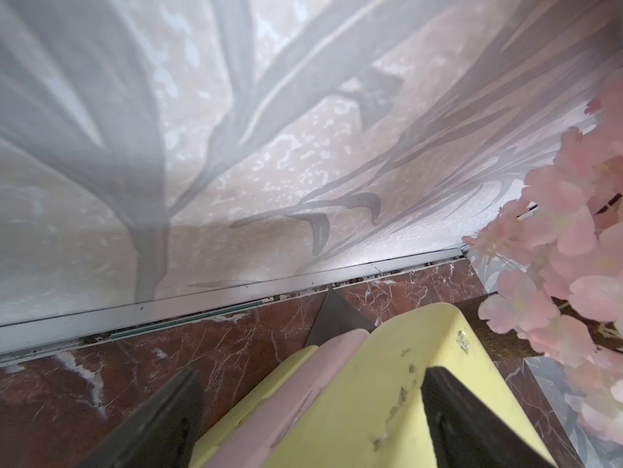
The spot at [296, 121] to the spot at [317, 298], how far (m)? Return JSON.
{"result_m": 0.286}
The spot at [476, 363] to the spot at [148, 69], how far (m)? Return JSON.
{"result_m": 0.210}
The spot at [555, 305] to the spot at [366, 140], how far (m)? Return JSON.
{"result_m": 0.152}
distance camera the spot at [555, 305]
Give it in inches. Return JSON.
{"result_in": 5.9}
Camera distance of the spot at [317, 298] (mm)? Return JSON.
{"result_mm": 398}
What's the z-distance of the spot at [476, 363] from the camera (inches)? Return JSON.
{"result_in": 5.8}
